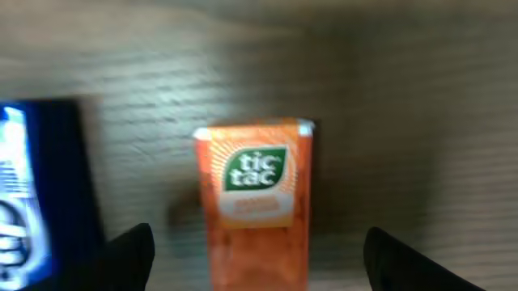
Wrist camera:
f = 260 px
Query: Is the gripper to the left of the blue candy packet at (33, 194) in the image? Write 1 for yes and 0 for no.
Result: 0
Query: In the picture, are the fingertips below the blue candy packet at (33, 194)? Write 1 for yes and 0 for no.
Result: 1
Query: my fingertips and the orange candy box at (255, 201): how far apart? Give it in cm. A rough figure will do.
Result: 2 cm
